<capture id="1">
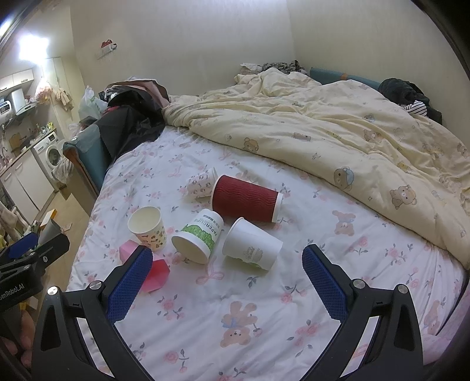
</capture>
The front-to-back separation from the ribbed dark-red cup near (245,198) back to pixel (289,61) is 93.9cm.
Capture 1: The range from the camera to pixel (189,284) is 26.9cm.
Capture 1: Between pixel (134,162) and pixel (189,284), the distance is 52.3cm.
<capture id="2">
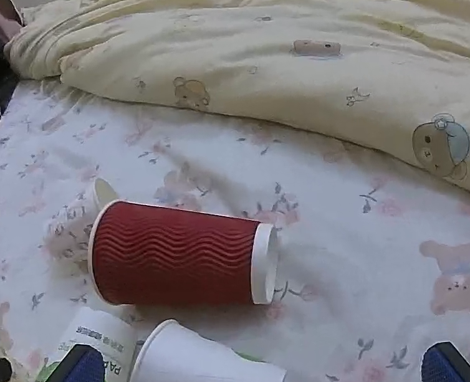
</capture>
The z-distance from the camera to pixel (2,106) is 73.4cm.
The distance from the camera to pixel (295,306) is 26.0cm.
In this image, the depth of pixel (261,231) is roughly 25.7cm.
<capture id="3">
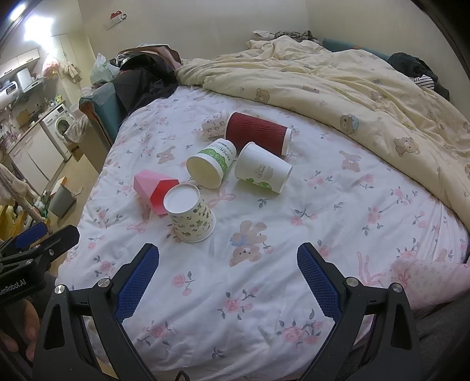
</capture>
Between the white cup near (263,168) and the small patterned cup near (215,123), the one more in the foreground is the white cup.
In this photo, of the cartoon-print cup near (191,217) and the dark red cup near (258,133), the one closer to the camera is the cartoon-print cup.
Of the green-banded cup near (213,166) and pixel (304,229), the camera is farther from the green-banded cup near (213,166).
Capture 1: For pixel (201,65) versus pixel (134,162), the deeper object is pixel (201,65).
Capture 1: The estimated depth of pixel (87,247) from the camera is 32.1cm.
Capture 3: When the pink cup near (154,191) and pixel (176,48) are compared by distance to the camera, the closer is the pink cup near (154,191).
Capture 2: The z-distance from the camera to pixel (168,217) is 27.2cm.
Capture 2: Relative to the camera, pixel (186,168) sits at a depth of 39.8cm.
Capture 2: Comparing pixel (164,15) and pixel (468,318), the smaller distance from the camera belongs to pixel (468,318).
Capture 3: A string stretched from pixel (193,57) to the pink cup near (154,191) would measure 151.4cm.
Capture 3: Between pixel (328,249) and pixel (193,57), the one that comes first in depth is pixel (328,249).
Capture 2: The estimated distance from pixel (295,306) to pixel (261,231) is 5.9cm.
